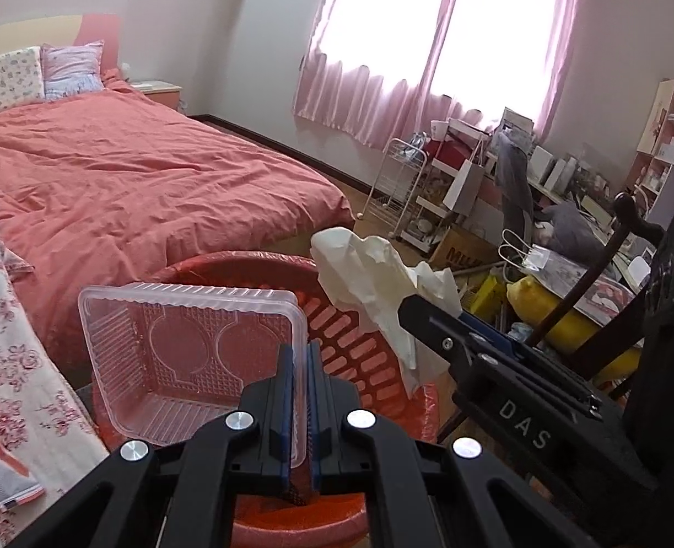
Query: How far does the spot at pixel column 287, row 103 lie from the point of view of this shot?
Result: About 249.2 cm
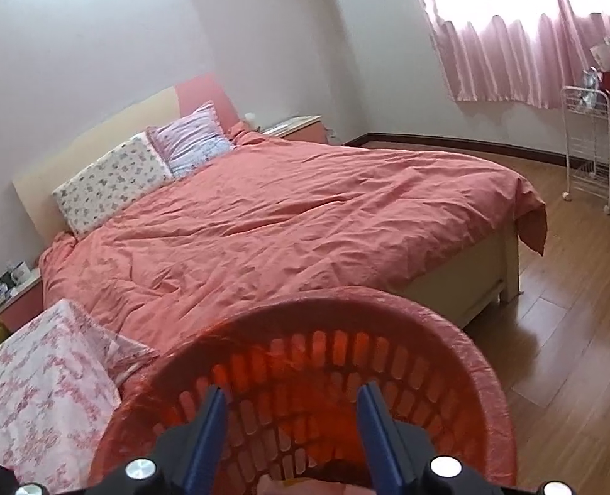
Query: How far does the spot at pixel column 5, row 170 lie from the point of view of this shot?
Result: About 186.2 cm
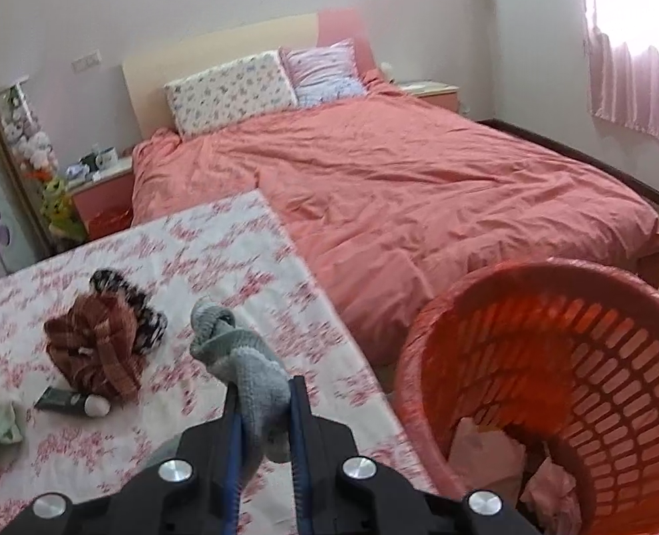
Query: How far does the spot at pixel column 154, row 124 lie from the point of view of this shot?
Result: About 210.8 cm
